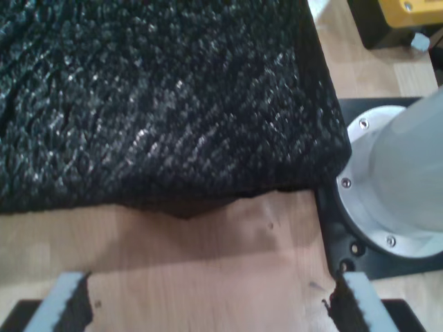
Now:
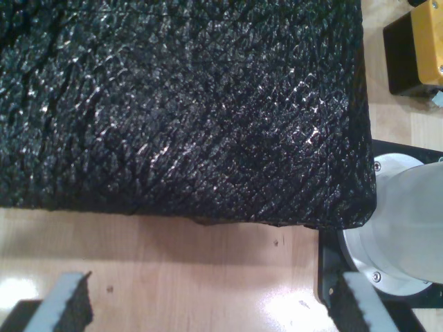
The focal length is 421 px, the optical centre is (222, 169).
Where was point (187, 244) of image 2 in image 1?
[174, 243]
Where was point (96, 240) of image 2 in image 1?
[75, 255]
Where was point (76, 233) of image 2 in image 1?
[52, 252]
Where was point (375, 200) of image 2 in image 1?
[349, 147]
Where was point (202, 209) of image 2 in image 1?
[149, 188]
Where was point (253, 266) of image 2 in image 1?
[251, 254]
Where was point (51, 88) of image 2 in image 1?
out of view
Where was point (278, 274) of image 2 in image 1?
[280, 258]
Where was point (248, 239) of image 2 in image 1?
[240, 227]
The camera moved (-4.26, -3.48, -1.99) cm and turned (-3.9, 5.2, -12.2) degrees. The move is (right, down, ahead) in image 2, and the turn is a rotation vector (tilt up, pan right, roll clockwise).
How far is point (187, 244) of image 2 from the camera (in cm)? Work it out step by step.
Same point in image 1: (174, 243)
Lens distortion: small
Without the rotation = (174, 243) rotated by (3.9, -5.2, 12.2) degrees = (124, 199)
Disparity in x = 124 - 187 = -63 px
Pixels from centre = 124 - 222 = -98 px
Depth = (focal length · move right - pixels from centre · move ahead) / disparity = (421 · (-4.26) - (-98) · (-1.99)) / (-63) = (-1793.46 - 195.02) / (-63) = -1988.48 / (-63) = 31.6 cm
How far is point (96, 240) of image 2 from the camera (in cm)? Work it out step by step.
Same point in image 1: (75, 255)
Lens distortion: small
Without the rotation = (75, 255) rotated by (3.9, -5.2, 12.2) degrees = (20, 191)
Disparity in x = 20 - 96 = -76 px
Pixels from centre = 20 - 222 = -202 px
Depth = (focal length · move right - pixels from centre · move ahead) / disparity = (421 · (-4.26) - (-202) · (-1.99)) / (-76) = (-1793.46 - 401.98) / (-76) = -2195.44 / (-76) = 28.9 cm
